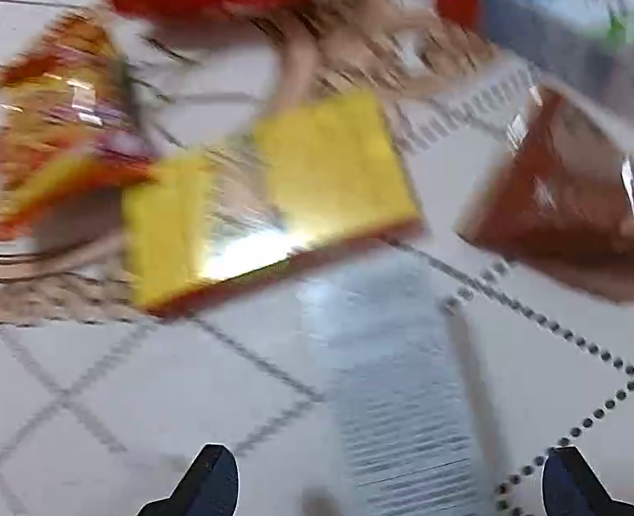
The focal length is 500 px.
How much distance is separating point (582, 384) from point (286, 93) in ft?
0.509

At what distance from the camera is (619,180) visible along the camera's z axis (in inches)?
5.14

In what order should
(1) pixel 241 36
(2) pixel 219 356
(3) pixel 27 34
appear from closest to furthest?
1. (2) pixel 219 356
2. (1) pixel 241 36
3. (3) pixel 27 34

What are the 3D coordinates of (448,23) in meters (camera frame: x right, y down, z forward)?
(0.052, -0.103, 0.194)

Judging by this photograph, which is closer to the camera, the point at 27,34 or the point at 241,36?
the point at 241,36

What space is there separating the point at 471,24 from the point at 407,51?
0.029 meters

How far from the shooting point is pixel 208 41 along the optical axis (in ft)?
0.733

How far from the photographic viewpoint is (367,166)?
0.535ft

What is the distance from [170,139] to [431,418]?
15.7 cm

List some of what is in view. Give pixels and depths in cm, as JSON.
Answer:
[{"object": "brown wrapper", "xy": [605, 210], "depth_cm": 13.0}, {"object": "blue-and-orange carton", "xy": [556, 6], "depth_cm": 14.8}, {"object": "white tube-like pack", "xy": [410, 445], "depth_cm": 11.0}]

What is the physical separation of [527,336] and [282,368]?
7.8 centimetres

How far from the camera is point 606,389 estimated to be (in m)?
0.131

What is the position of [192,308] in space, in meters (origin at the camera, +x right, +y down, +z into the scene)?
(-0.044, 0.017, 0.174)

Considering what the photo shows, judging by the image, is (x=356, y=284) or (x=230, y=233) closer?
(x=356, y=284)

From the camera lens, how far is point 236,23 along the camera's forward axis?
0.223 meters

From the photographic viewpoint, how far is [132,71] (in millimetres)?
230

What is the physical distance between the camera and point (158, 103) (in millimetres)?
216

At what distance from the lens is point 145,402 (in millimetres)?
166
